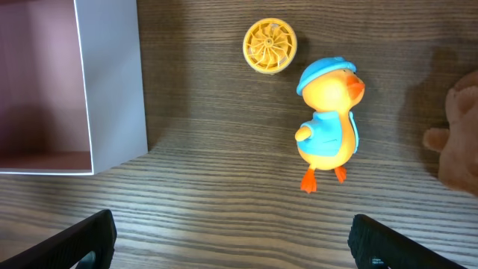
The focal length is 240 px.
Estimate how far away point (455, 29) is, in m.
0.227
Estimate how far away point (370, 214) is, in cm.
26.2
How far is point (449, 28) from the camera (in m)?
0.228
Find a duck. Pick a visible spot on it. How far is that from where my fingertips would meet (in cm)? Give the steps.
Where the fingertips would meet: pixel (236, 222), depth ≈ 9.5 cm
Duck: pixel (331, 88), depth ≈ 20.5 cm
Ahead = object depth - fingertip depth = 20.5 - 9.5 = 11.0 cm
Right of the fingertips ≈ 8.0 cm
Down from the fingertips ≈ -7.3 cm
Distance = sqrt(ahead^2 + right^2 + down^2) = sqrt(11.0^2 + 8.0^2 + (-7.3)^2) = 15.4 cm
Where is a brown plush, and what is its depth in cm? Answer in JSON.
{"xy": [453, 142], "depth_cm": 21.2}
